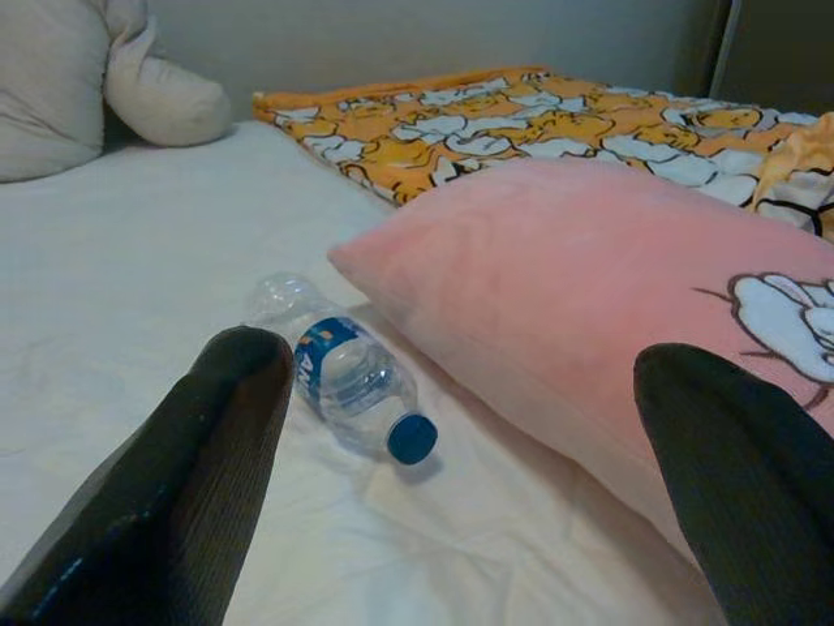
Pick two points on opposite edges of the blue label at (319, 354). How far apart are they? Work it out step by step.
Real size ≈ 5.3 cm
Opposite edges: (301, 386), (341, 317)
Apparent size = √((341 - 301)² + (386 - 317)²) = 80 px
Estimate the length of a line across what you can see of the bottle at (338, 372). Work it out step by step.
Real size ≈ 6.3 cm
Opposite edges: (306, 401), (376, 340)
Apparent size = √((376 - 306)² + (401 - 340)²) = 93 px
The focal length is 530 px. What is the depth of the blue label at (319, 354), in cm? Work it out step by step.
Distance from the camera = focal length × real size / apparent size = 530 × 5.3 / 80 = 35.1 cm
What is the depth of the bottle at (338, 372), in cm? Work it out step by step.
Distance from the camera = focal length × real size / apparent size = 530 × 6.3 / 93 = 35.9 cm
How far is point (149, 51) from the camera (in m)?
0.904
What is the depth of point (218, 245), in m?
0.603
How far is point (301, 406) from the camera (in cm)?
36.9
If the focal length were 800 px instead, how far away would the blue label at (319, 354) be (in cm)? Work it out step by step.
Distance from the camera = focal length × real size / apparent size = 800 × 5.3 / 80 = 53.0 cm
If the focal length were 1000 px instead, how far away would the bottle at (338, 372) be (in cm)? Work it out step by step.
Distance from the camera = focal length × real size / apparent size = 1000 × 6.3 / 93 = 67.7 cm
